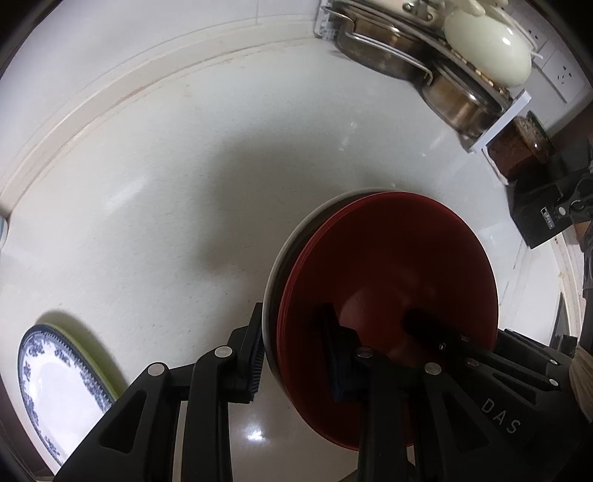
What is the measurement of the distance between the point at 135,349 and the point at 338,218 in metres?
0.192

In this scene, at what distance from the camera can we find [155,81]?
0.234m

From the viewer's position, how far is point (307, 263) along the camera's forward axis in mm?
92

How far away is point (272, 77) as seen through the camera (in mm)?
257

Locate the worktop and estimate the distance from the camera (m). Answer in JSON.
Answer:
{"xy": [167, 193], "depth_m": 0.189}

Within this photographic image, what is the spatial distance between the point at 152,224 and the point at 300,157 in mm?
159

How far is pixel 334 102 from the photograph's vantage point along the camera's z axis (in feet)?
0.829

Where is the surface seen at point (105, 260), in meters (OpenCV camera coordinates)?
(-0.182, 0.007, 0.163)

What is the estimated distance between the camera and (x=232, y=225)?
0.619 feet

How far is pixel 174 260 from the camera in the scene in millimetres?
174

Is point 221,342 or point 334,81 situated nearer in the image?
point 221,342

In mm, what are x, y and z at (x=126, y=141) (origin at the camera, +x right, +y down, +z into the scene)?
(-207, -138, 201)

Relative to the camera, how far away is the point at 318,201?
0.674 ft

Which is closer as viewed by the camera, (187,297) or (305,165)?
(187,297)

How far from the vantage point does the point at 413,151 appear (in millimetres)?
247

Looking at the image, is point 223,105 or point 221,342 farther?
point 223,105

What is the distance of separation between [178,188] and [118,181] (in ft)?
0.274

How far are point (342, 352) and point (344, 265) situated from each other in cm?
6.2
